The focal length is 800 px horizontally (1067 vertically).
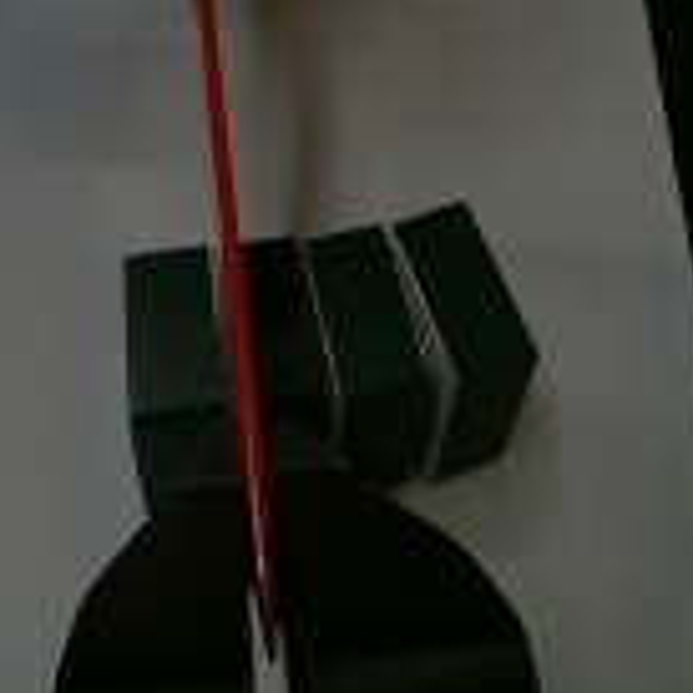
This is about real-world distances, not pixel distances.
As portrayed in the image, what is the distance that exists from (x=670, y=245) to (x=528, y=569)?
0.089 meters

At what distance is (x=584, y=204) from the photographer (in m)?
0.243

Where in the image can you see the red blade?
[225, 174]

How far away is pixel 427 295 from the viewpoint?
0.591 feet

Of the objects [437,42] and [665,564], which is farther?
[437,42]

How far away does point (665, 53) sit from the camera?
27.3 centimetres

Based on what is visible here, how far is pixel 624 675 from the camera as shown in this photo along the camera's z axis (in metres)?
0.187

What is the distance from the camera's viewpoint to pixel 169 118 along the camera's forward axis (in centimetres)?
25.0

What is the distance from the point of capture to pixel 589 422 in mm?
213

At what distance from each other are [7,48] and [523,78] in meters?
0.174

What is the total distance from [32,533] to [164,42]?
136 mm

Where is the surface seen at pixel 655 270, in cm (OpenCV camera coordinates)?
(8.6, -1.6, 23.5)

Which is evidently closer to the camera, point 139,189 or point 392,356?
point 392,356

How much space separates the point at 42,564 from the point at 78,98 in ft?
0.398

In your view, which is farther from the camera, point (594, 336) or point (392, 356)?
point (594, 336)

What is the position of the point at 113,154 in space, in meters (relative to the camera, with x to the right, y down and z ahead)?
(-0.073, -0.046, 0.243)

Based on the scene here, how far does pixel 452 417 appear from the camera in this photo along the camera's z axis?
0.179m

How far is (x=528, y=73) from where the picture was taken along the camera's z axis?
0.266 metres

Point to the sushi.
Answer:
(326, 361)
